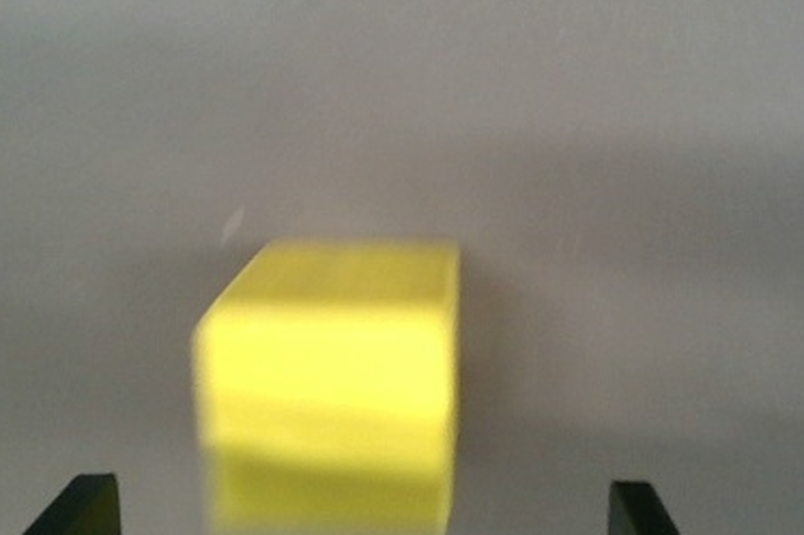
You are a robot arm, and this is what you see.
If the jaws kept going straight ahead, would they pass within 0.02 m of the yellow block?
no
